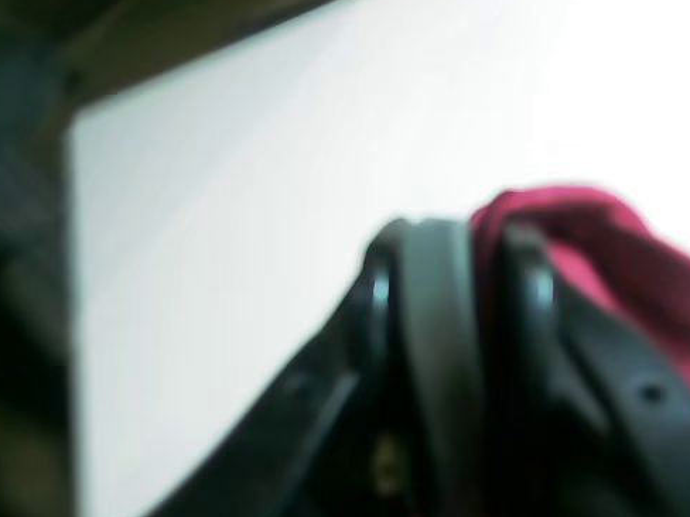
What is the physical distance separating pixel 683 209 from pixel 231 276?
20.6 cm

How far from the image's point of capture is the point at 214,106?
1.559ft

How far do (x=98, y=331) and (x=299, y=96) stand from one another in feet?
0.553

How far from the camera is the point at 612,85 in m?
0.373

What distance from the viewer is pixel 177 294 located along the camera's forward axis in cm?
38.0

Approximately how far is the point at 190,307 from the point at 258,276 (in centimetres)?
3.4

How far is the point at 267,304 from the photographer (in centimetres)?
35.6

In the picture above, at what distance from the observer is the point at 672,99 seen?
35.1 centimetres

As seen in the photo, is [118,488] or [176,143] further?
[176,143]

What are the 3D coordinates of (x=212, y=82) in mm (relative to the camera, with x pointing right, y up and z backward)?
(-75, 103, -494)

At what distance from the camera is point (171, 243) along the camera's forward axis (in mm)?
407

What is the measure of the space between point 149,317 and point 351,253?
9.7cm

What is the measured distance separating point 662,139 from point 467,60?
126 mm

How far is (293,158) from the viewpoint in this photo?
419 millimetres

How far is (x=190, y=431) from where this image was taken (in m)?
0.323

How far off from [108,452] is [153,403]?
0.026m

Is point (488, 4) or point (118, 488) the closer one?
point (118, 488)

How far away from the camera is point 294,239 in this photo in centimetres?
37.9

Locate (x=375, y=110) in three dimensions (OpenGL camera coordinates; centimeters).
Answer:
(1.8, 7.7, -42.3)

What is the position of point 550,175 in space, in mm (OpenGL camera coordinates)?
(94, 38, -348)
